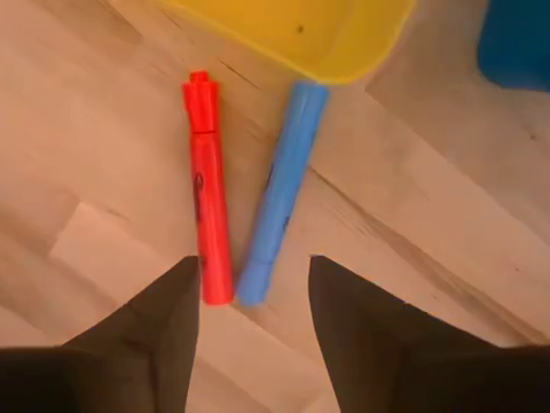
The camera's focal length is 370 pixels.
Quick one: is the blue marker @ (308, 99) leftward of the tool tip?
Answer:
no
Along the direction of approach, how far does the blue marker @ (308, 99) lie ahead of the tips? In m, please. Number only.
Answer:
0.088
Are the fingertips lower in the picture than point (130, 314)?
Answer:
no
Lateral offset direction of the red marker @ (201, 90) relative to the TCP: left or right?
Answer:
left
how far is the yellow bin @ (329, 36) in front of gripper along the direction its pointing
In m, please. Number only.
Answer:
0.104
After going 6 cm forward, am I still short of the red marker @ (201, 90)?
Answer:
yes
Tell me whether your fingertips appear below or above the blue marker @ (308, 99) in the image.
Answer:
below
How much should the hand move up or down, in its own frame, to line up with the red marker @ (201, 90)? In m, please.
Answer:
up 0.046
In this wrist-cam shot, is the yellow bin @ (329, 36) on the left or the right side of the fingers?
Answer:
right
